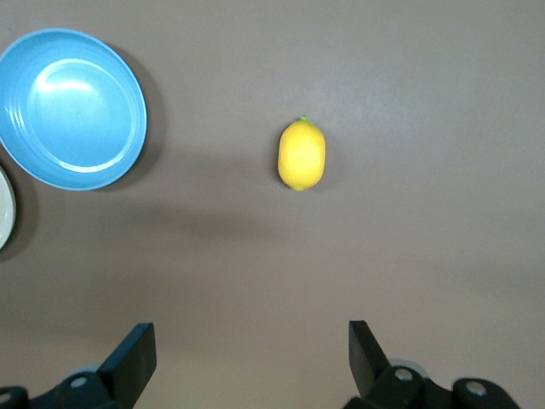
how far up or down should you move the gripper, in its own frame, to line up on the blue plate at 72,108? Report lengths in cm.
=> 15.6 centimeters up.
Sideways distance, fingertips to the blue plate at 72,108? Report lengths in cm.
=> 25.3 centimeters left.
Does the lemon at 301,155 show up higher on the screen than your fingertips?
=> Yes.
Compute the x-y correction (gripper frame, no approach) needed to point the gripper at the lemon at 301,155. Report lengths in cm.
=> 4.6 centimeters right, then 9.2 centimeters up.
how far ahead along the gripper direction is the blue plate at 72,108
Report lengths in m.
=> 0.291 meters.
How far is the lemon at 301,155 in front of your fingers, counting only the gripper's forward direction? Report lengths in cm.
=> 23.9 centimeters.
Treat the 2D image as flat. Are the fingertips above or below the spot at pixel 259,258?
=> Below.
